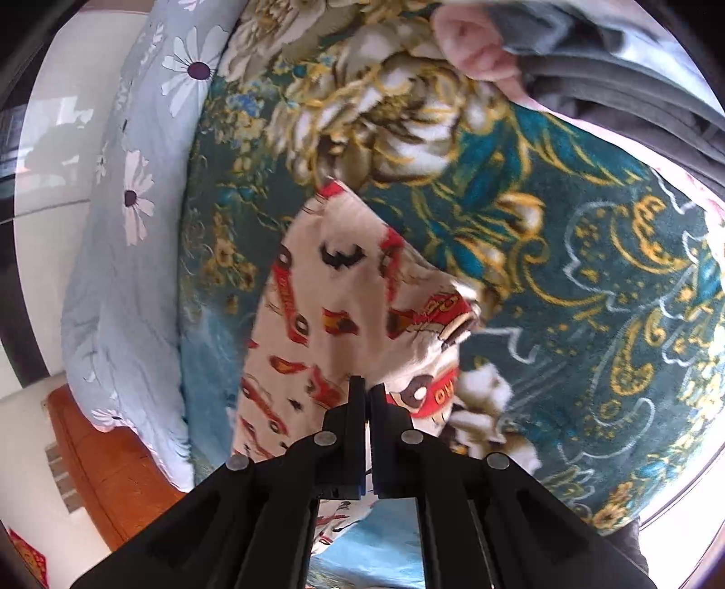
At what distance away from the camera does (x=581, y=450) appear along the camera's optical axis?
161mm

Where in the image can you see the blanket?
(567,281)

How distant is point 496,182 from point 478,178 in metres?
0.013

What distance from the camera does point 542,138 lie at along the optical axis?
13.1 cm

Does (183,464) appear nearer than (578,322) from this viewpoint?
No

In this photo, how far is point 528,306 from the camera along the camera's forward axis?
17.1 centimetres

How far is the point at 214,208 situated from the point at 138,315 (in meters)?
0.410

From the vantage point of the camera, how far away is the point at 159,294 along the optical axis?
0.463m

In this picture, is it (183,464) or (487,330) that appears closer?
(487,330)

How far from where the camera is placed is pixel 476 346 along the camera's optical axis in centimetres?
20.1

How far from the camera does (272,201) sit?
273 mm

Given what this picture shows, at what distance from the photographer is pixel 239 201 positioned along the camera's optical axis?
0.304 m

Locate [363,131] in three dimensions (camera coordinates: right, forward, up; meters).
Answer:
(0.003, 0.198, 0.149)

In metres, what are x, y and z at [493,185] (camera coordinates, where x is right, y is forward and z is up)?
(0.091, 0.162, 0.086)

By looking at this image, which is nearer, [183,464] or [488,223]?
[488,223]

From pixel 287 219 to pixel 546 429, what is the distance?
1.019 ft

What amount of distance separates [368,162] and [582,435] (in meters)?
0.289

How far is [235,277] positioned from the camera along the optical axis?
34.3 centimetres
